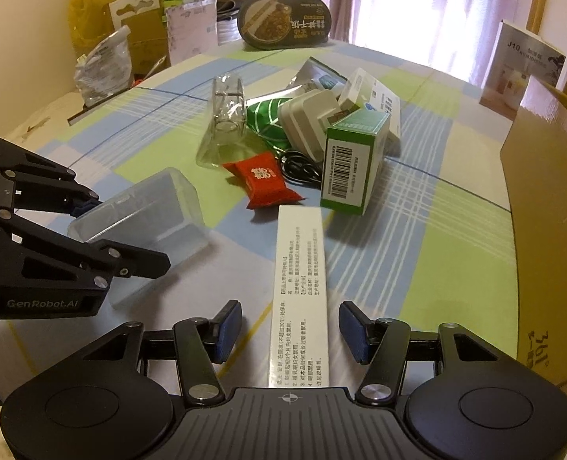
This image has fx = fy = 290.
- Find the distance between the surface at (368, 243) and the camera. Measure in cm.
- Depth: 21.4cm.
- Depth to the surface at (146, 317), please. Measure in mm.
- 168mm or so.
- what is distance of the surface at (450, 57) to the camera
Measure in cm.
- Around 106.6cm.
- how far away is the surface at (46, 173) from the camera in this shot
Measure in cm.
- About 13.9cm from the camera.
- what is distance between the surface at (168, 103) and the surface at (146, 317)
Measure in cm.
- The distance is about 32.0cm.
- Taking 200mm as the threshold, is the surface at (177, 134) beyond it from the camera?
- yes
